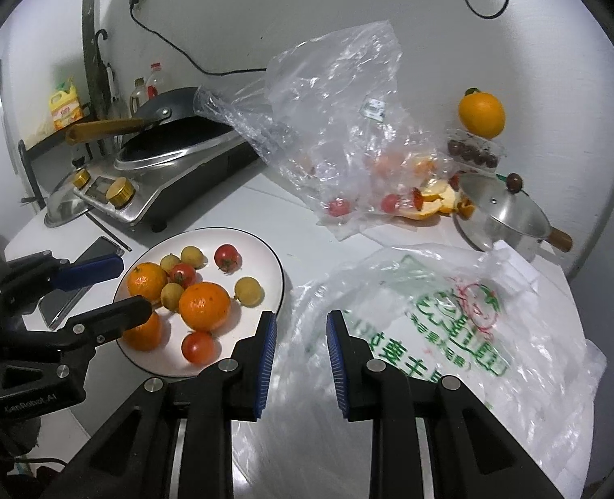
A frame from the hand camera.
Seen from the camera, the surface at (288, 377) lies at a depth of 7.0 in.
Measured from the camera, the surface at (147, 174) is 11.6 in away.
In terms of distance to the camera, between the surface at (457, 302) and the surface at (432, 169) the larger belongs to the surface at (432, 169).
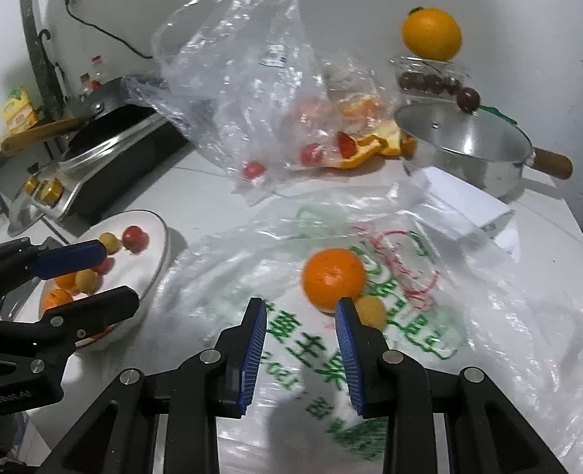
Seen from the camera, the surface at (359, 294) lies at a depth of 6.7 in.
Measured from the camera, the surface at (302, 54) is 10.5 in away.
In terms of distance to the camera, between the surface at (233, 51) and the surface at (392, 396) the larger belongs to the surface at (233, 51).
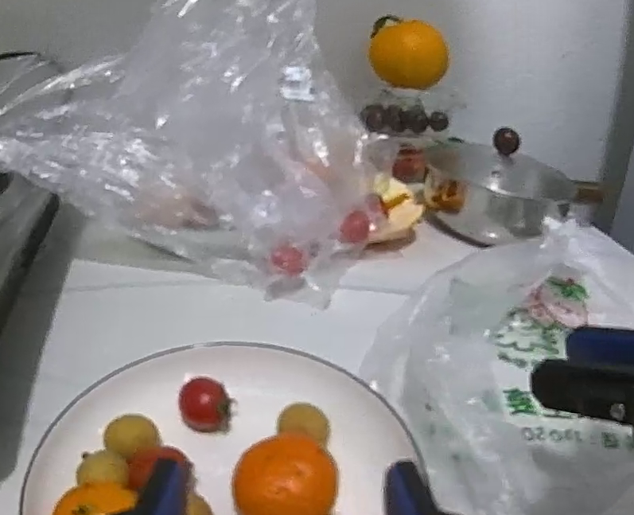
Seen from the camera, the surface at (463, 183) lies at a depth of 17.1 in.
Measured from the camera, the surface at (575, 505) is 8.1 in away.
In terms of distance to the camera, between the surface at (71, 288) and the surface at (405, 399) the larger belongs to the surface at (71, 288).
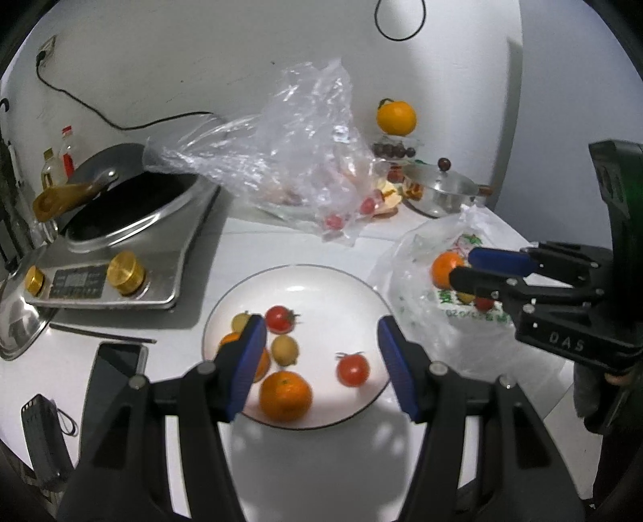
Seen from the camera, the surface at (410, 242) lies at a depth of 12.2 in.
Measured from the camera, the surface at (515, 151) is 18.6 in away.
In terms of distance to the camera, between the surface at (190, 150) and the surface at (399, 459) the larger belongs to the surface at (190, 150).
